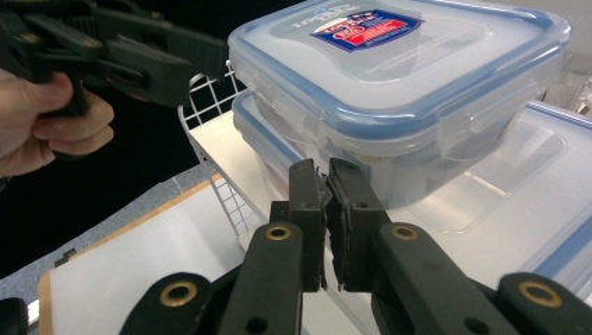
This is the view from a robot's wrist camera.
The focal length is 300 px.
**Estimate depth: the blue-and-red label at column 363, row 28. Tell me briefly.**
15 cm or so.

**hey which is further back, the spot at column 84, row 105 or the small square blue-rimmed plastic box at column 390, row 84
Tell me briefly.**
It's the spot at column 84, row 105.

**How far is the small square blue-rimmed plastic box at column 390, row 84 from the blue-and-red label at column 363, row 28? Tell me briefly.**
Best guess: 7 cm.

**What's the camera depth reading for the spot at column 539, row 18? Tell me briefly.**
Estimated at 12 cm.

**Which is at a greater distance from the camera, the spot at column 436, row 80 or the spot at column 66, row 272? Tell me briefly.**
Probably the spot at column 66, row 272.

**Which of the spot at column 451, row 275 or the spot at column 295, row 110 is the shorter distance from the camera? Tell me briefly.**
Pretty sure it's the spot at column 451, row 275.

